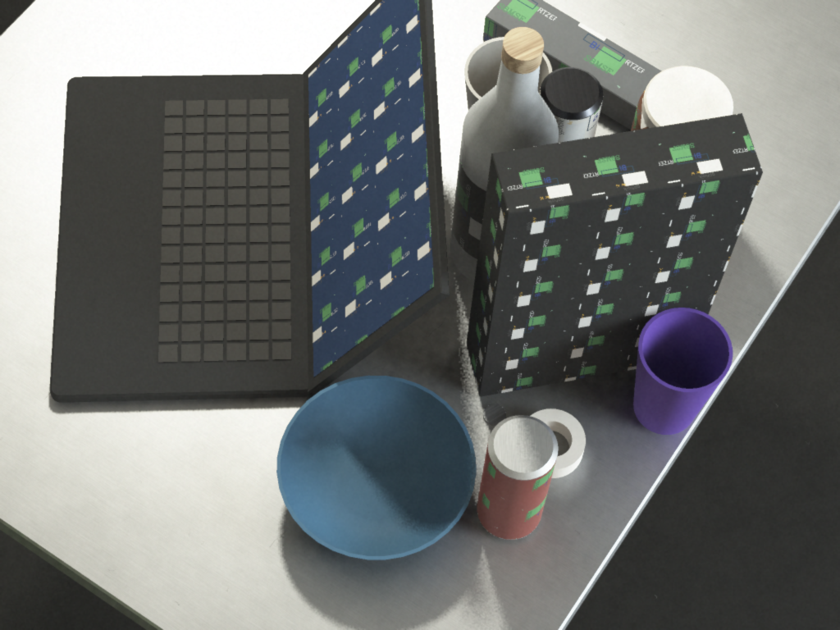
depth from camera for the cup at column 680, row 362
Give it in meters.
1.50 metres
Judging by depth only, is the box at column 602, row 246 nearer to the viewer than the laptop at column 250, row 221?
yep
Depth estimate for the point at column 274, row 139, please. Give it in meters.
1.61 metres
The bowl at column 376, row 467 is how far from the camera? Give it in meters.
1.48 metres
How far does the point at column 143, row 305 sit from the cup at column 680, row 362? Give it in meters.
0.45 metres
